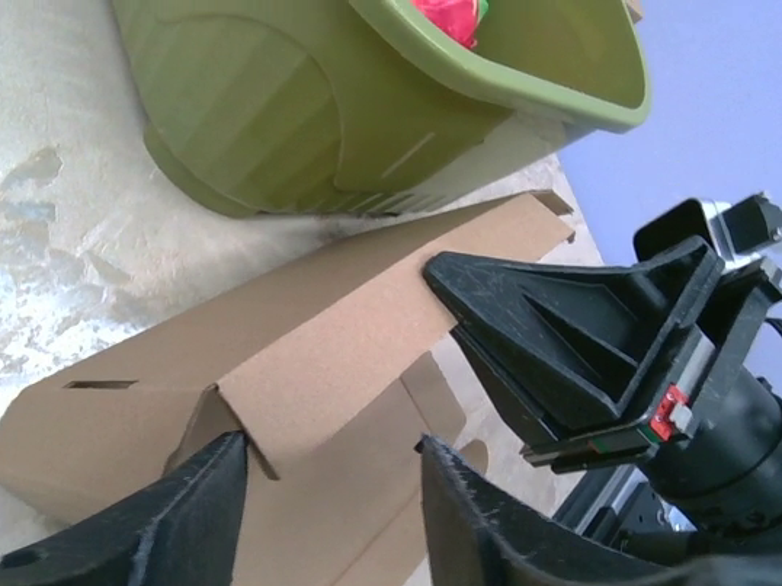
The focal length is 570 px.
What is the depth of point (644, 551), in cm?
44.5
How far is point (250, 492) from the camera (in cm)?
28.2
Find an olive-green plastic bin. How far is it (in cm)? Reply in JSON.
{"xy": [288, 105], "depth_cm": 22.7}
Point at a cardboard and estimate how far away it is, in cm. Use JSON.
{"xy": [311, 359], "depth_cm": 16.1}
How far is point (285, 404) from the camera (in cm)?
15.1
